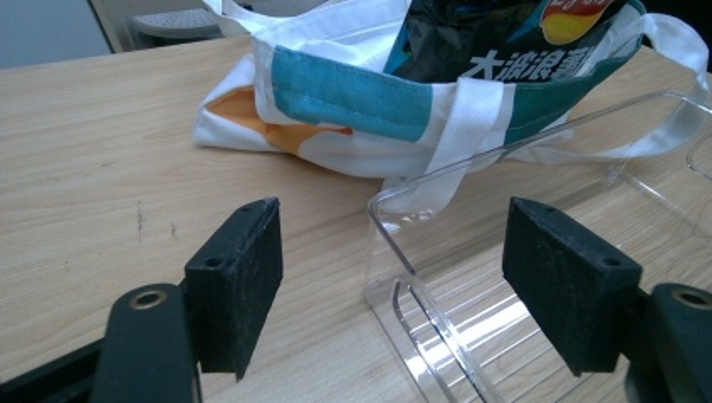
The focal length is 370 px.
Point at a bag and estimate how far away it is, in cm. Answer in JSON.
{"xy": [304, 101], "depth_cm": 20.2}
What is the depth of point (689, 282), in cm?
23.7
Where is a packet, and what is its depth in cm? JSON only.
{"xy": [523, 41], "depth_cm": 20.0}
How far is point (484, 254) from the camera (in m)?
0.248
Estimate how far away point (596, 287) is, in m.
0.068
